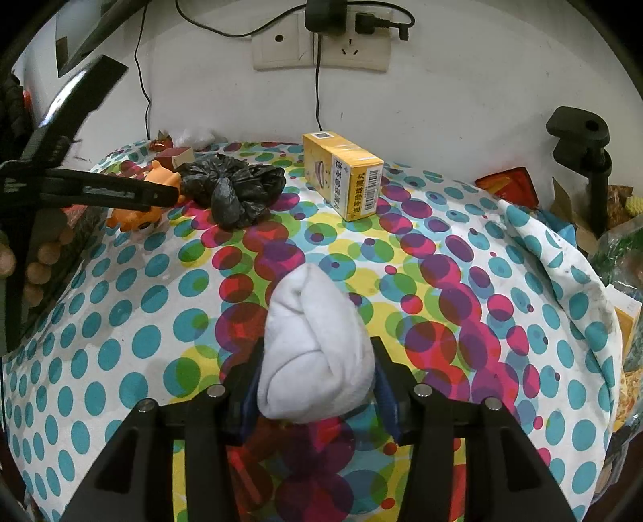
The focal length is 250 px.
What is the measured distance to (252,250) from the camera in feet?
0.581

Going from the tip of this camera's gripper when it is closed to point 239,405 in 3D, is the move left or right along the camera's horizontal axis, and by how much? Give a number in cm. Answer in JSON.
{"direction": "left", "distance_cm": 2.5}

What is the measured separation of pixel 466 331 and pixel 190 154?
1.166 feet

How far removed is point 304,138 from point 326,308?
185mm

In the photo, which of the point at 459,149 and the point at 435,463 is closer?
the point at 435,463

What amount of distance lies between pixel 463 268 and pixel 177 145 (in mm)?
407

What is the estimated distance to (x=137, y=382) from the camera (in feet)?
0.360

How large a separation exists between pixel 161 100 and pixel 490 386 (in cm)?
57.5

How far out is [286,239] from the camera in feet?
0.603

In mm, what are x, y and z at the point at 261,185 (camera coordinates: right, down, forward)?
(-44, -73, 184)

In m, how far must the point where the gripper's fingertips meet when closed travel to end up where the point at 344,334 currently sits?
0.051

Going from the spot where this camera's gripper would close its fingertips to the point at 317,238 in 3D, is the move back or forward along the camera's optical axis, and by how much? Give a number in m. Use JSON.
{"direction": "forward", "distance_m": 0.055}

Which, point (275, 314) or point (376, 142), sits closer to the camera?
point (275, 314)

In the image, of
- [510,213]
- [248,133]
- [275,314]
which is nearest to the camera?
[275,314]

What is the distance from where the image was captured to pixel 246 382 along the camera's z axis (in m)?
0.076

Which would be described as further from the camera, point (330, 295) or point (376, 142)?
point (376, 142)

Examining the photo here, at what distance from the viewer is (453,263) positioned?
0.546 ft

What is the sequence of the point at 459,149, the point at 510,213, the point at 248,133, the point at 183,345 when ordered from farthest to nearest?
the point at 248,133, the point at 459,149, the point at 510,213, the point at 183,345

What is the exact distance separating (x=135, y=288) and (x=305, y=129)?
0.275 metres

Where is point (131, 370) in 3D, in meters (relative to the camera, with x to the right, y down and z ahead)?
(-0.116, 0.058, 0.114)

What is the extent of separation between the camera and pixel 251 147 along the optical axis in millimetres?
303

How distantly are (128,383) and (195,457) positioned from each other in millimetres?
110

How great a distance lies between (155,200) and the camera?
0.148 meters

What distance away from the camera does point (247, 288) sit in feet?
0.509

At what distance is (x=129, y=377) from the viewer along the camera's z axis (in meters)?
0.111

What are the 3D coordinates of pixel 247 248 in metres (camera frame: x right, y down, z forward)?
(-0.052, -0.021, 0.179)

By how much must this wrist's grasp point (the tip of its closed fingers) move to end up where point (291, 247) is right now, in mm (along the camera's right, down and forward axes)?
(-20, -58, 49)
